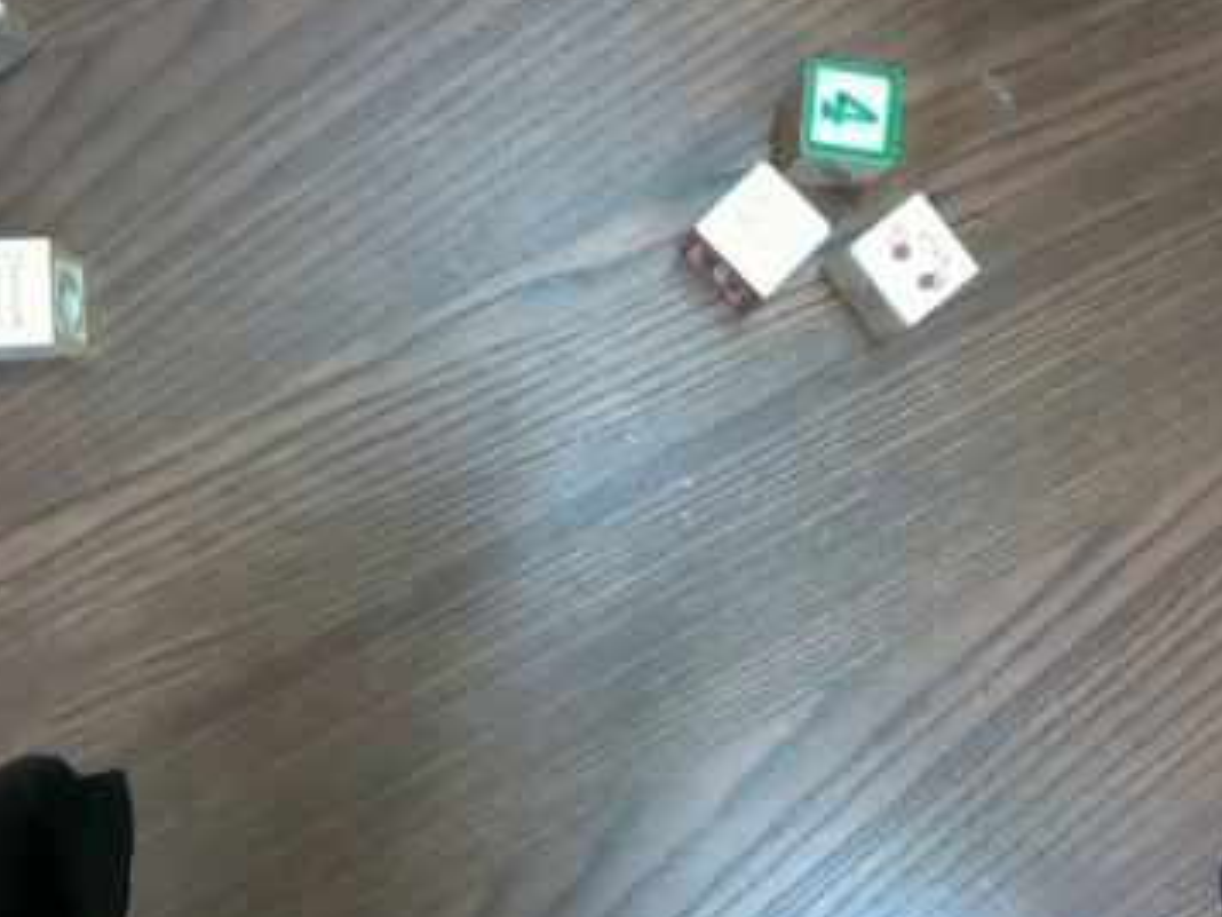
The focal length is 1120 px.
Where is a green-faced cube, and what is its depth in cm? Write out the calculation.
Location: (849, 101)
Edge pixels: (780, 121), (901, 121)
Apparent span = 901 - 780 = 121 px
Actual span ~ 3.6 cm
Distance = focal length * actual span / apparent span = 1120 * 3.6 / 121 = 33.3 cm
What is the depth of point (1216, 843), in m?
0.372
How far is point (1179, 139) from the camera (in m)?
0.383
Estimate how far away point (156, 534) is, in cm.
33.2
